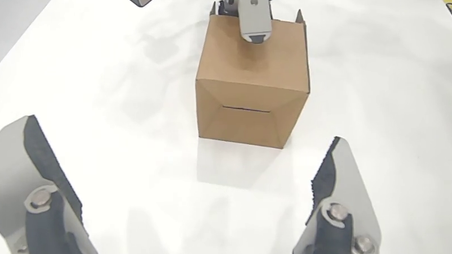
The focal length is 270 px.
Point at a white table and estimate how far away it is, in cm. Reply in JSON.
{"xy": [75, 94], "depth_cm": 29.9}
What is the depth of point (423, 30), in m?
0.349
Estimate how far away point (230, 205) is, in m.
0.223
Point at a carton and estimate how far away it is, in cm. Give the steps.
Pixel: (251, 87)
Opposite edges: (195, 83), (308, 80)
Size in pixels = √((308 − 195)² + (83 − 80)²) = 113 px
Actual size ≈ 8.2 cm
Depth = focal length × actual size ÷ size in pixels = 270 × 8.2 ÷ 113 = 19.6 cm
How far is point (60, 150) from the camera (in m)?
0.259
